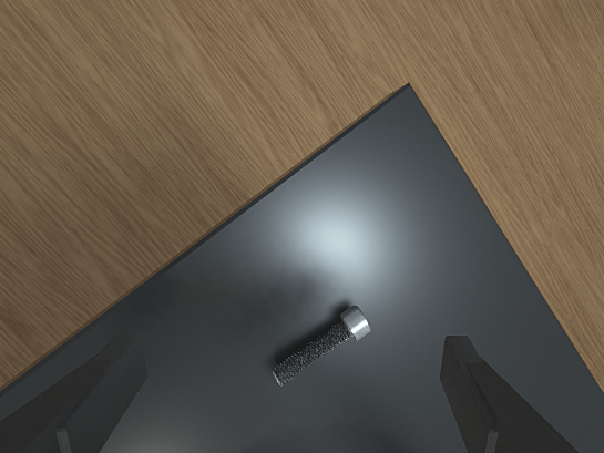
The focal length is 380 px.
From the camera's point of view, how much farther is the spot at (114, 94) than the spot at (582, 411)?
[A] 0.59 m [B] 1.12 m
[A] 0.59 m
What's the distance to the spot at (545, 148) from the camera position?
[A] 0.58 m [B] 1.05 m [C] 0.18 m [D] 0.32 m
[B] 1.05 m
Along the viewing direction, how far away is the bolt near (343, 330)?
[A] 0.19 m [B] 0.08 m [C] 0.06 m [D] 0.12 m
[A] 0.19 m
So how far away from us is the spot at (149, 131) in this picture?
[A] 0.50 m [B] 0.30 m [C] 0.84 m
[C] 0.84 m
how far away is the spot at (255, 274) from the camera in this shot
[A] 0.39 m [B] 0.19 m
[B] 0.19 m
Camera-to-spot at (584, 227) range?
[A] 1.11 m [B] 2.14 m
[A] 1.11 m
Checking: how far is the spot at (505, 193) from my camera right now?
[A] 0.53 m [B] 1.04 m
[B] 1.04 m
